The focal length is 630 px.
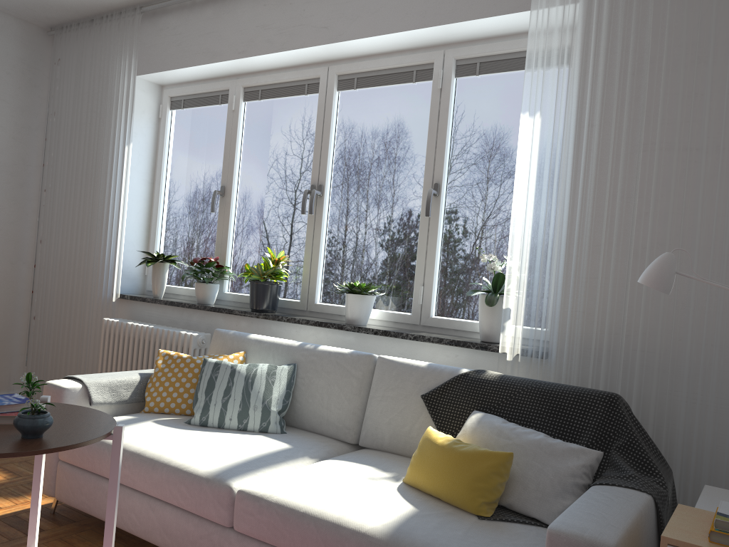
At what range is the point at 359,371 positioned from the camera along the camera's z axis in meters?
2.84

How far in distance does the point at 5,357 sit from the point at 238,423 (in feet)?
10.0

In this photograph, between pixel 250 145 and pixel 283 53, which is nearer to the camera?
pixel 283 53

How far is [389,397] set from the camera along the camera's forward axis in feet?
8.85

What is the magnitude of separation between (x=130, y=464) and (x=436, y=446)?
3.90 feet

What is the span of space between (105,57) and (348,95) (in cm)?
194

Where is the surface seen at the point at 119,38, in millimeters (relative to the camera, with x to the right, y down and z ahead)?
(-1705, -1708, 4388)

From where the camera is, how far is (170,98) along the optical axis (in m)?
4.53

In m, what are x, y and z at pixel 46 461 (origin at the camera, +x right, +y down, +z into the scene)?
(-1.39, 0.77, 2.76)

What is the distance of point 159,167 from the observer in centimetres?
453

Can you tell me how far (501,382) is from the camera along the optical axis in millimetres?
2485

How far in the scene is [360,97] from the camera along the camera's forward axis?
11.9 ft

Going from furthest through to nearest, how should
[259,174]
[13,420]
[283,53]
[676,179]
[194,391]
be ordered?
[259,174]
[283,53]
[194,391]
[676,179]
[13,420]

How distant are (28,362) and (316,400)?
303 centimetres

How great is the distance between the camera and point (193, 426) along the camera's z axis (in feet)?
9.07

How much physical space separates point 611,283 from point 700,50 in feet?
3.08

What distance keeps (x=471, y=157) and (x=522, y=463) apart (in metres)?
1.69

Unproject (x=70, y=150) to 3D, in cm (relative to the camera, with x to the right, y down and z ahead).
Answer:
(-215, -98, 462)

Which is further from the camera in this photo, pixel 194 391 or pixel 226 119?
pixel 226 119

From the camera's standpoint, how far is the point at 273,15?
370 cm

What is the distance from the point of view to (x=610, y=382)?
250 cm

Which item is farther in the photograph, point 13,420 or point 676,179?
point 676,179

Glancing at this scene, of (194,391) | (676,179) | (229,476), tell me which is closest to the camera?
(229,476)
